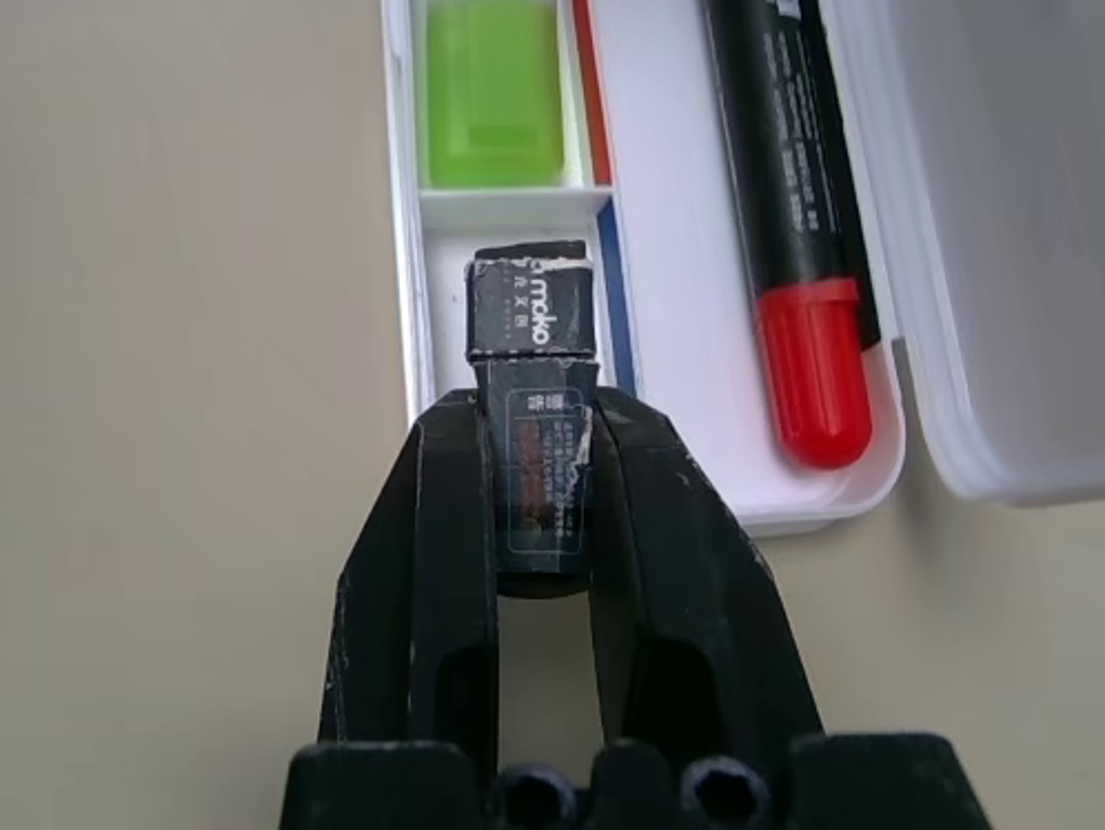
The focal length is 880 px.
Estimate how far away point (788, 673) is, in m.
0.078
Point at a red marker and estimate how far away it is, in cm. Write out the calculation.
Location: (802, 282)
Edge pixels: (733, 172), (823, 158)
Size in the image = sqrt((823 - 733)**2 + (172 - 158)**2) = 91 px
True size ~ 1.6 cm
Distance = focal length * true size / size in the image = 880 * 1.6 / 91 = 15.5 cm
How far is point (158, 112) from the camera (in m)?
0.168
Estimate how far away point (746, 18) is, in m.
0.172
